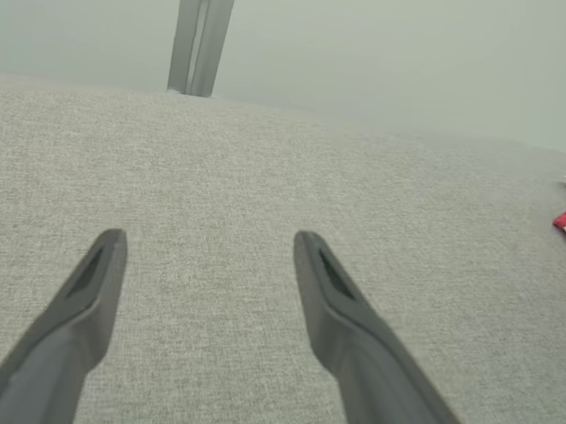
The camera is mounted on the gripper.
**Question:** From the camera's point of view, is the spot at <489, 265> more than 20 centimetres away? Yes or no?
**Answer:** Yes

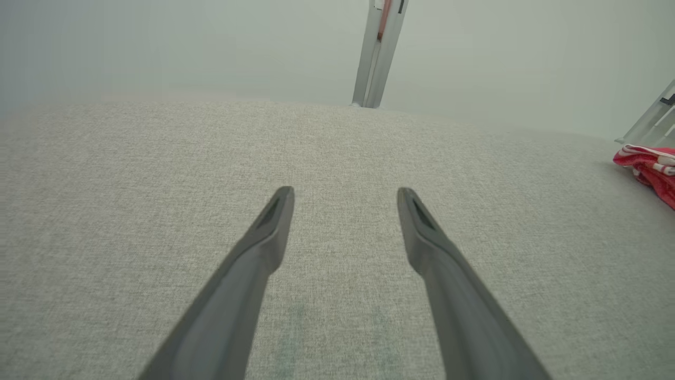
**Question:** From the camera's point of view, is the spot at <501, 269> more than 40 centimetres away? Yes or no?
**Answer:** No

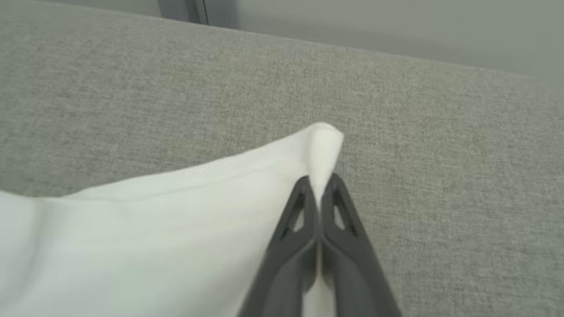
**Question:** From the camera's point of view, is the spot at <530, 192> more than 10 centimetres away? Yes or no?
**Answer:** Yes

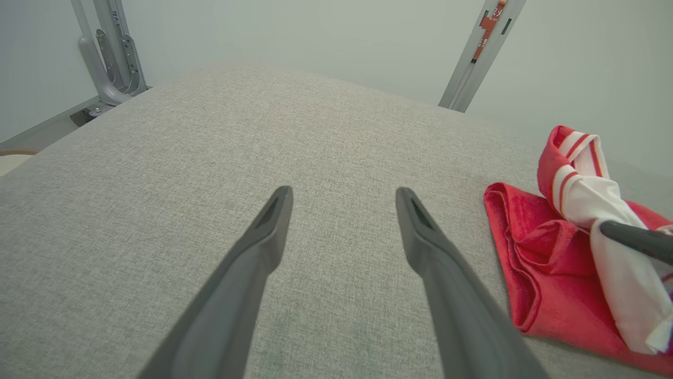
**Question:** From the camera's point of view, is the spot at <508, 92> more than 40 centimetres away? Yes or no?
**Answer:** Yes

